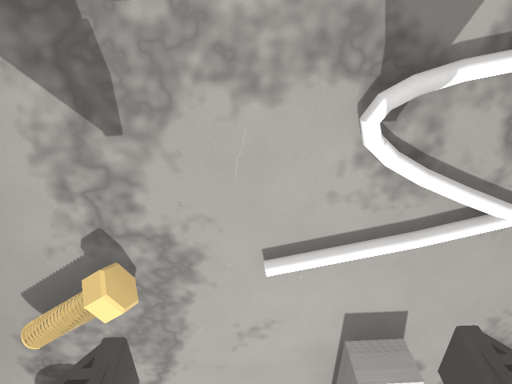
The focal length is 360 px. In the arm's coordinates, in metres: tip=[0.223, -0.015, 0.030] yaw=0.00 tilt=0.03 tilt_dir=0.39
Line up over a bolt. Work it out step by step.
Bolt: at (97, 298)
Where the gripper would land: (271, 230)
Offset right in the image ≈ -0.065 m
Offset up in the image ≈ -0.014 m
Image right, in the arm's axes = (cos(yaw), sin(yaw)) = (cos(0.00), sin(0.00)) = (1.000, 0.000)
Image up, in the arm's axes = (-sin(yaw), cos(yaw)) = (0.000, 1.000)
Move = offset right × image right + offset up × image up = -0.065 × (1.000, 0.000) + (-0.014) × (0.000, 1.000) = (-0.065, -0.014) m
New position = tip + move = (0.223, -0.015) + (-0.065, -0.014) = (0.158, -0.029) m
Distance to move = √((-0.065)² + (-0.014)²) = 0.066 m
Lined up before the move (within 0.02 m)? 0.066 ≥ 0.02, so no
